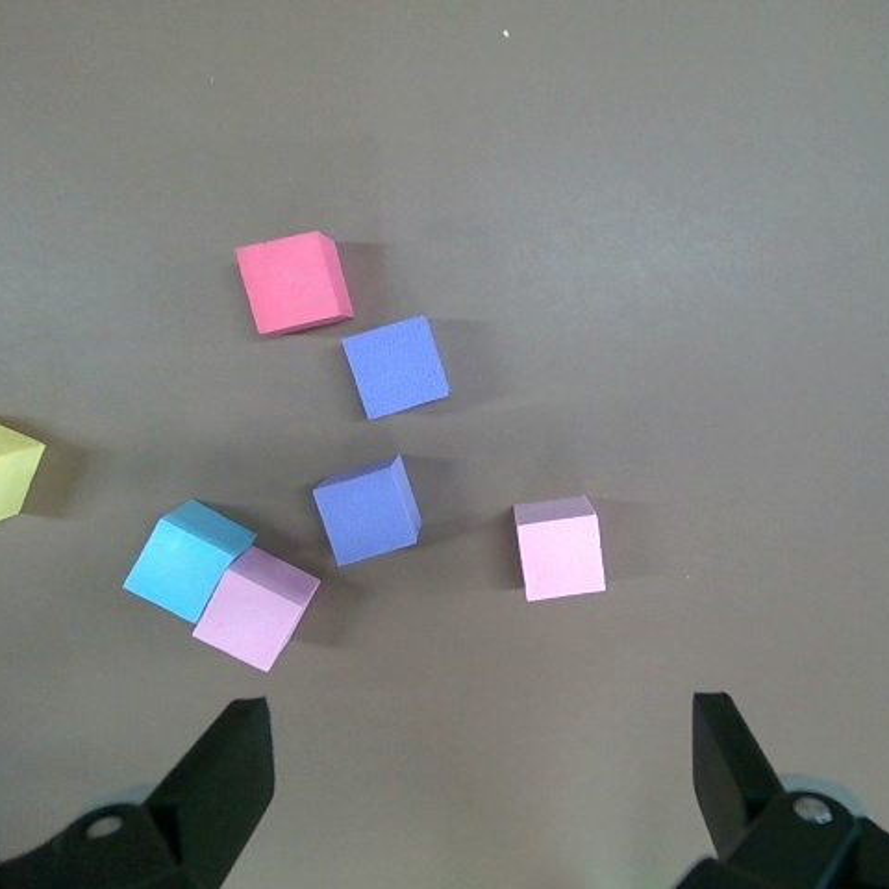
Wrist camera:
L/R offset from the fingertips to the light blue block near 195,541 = Left by 231 mm.
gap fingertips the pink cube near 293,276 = 407 mm.
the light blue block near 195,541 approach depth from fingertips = 358 mm.
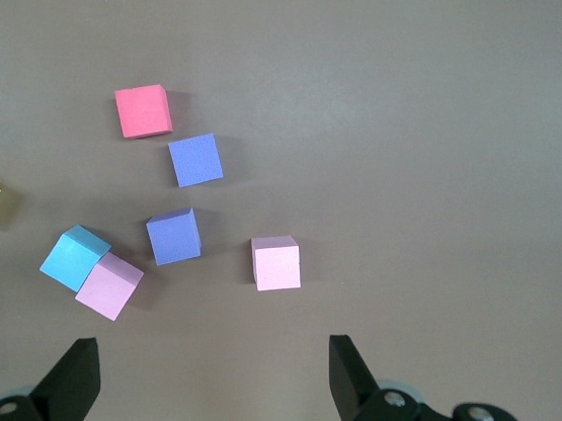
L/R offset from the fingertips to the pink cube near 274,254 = Right by 62 mm.
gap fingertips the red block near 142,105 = 403 mm.
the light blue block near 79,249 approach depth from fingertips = 363 mm.
